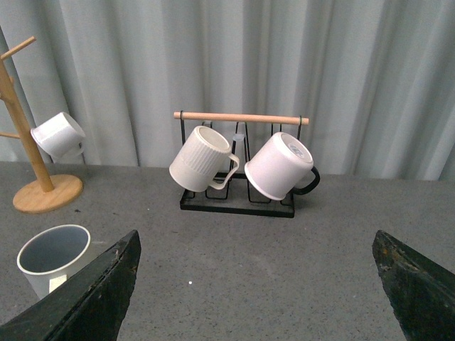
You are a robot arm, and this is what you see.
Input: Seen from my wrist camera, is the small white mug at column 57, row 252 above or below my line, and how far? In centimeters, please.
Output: down: 20.6 cm
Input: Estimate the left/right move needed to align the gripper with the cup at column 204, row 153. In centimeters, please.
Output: left: 4.9 cm
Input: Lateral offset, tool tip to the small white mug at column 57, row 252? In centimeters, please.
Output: left: 23.4 cm
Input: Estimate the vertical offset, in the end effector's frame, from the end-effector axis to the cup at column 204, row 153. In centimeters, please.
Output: down: 13.7 cm
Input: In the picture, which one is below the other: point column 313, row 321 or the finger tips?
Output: point column 313, row 321
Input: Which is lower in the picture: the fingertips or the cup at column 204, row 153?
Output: the fingertips
